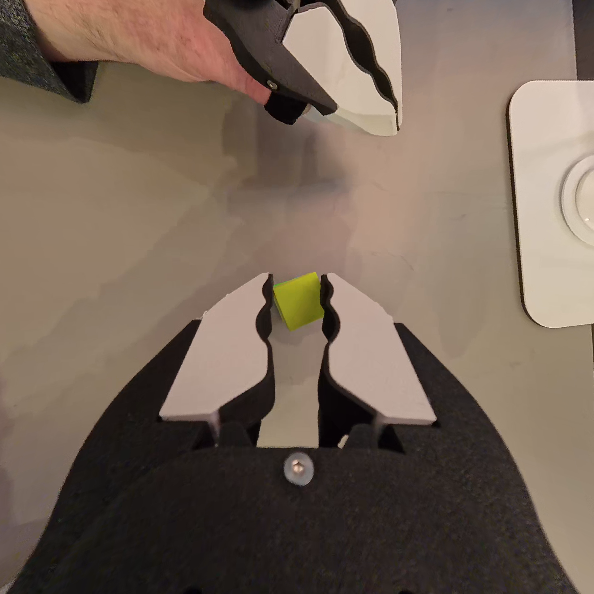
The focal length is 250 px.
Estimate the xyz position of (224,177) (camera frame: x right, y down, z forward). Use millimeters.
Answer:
(-59, -98, 203)

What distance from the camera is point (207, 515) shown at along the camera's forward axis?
43 millimetres

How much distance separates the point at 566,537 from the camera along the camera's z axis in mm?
237

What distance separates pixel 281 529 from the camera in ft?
0.137

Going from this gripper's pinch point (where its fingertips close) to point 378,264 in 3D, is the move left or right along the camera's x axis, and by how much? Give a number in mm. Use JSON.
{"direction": "right", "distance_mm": 71}

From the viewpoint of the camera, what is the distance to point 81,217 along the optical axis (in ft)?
0.628

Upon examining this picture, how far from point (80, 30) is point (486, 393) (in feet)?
1.298

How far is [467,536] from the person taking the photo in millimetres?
41

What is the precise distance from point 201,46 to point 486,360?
312 mm

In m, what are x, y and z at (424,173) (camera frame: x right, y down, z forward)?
(0.114, -0.110, 0.222)

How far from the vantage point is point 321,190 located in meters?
0.212

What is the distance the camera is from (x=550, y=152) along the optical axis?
0.230m

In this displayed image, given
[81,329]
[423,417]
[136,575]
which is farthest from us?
[81,329]

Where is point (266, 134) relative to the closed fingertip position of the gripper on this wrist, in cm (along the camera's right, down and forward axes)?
(-2.6, -12.5, 6.4)

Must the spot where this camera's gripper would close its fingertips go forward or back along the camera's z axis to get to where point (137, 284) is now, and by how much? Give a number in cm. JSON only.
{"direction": "forward", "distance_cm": 5.3}

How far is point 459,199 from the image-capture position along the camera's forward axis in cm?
22.5

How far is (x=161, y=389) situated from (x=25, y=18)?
228 millimetres

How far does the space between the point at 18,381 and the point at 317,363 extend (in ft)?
0.747

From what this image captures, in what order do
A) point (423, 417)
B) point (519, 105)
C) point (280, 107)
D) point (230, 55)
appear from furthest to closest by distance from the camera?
point (519, 105) → point (280, 107) → point (230, 55) → point (423, 417)

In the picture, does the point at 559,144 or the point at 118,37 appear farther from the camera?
the point at 559,144

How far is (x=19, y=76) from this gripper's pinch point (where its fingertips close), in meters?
0.245

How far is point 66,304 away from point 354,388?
22.8cm

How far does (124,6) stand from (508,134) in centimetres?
30.2

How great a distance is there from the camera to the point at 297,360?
210 mm

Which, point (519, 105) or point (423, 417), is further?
point (519, 105)

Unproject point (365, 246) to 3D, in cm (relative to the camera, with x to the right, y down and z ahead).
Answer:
(6.0, -4.4, 21.6)

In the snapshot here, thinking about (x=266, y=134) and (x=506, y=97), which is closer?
(x=266, y=134)
